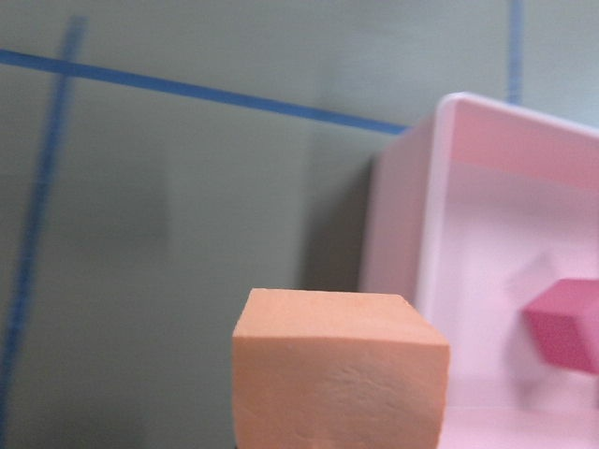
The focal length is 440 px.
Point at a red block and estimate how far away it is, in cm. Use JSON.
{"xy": [562, 315], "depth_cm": 37.9}
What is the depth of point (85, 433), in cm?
29.7
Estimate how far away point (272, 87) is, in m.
0.360
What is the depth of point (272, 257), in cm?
34.7
